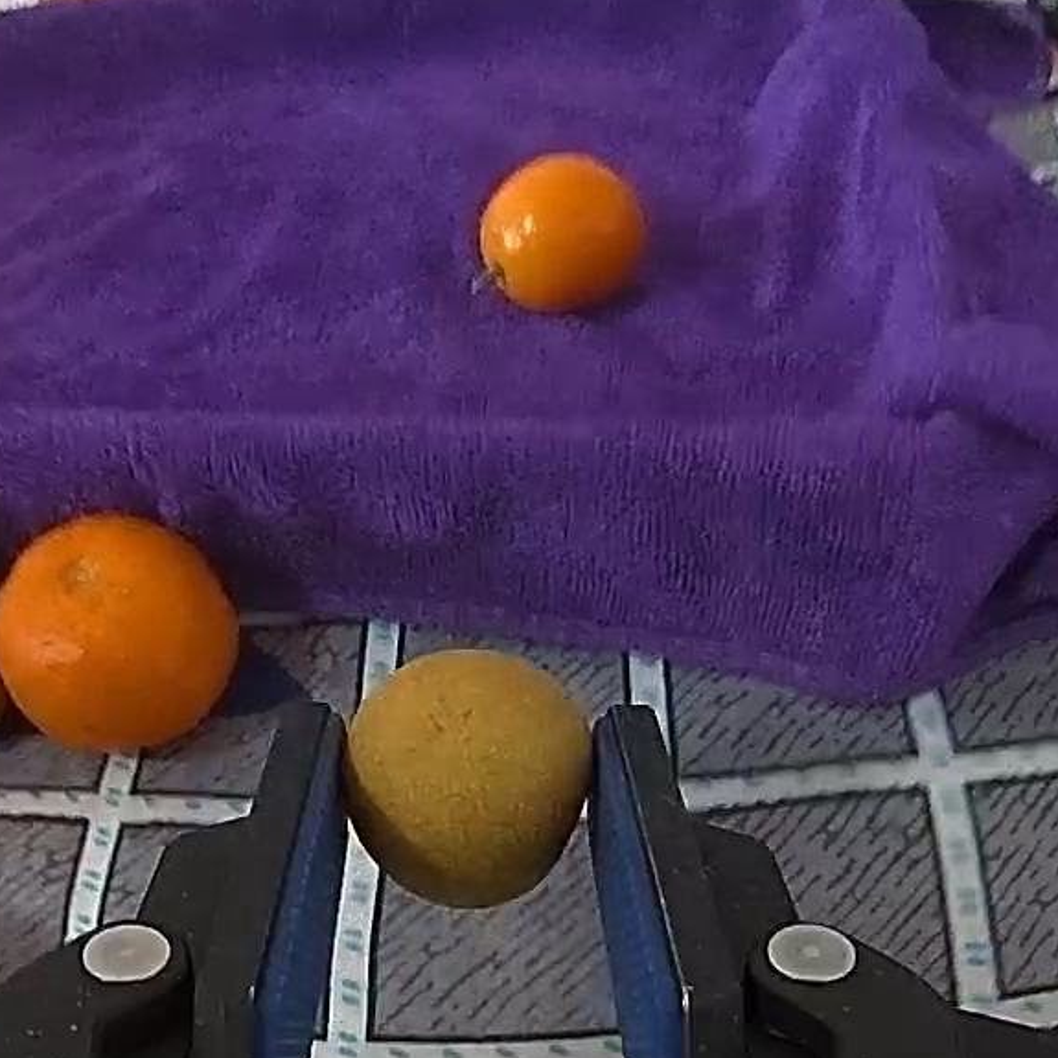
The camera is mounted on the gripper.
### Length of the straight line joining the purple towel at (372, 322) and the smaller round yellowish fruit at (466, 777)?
147 millimeters.

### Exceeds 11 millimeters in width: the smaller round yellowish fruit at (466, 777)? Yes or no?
Yes.

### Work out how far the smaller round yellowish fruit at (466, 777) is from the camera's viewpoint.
107 millimeters.

